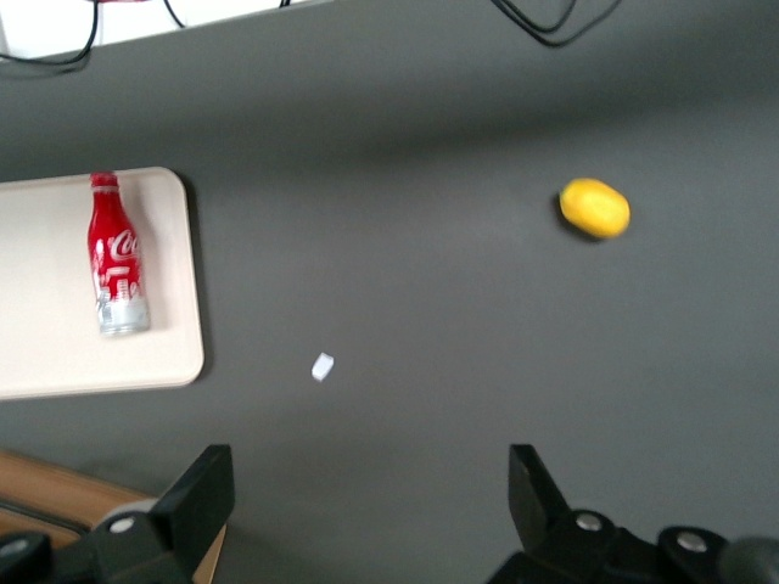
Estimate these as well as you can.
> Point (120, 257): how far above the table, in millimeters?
31
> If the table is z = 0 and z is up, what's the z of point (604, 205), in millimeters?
51
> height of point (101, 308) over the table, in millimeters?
29
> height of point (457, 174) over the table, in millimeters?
0
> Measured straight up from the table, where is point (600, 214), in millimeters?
49
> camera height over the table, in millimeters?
570
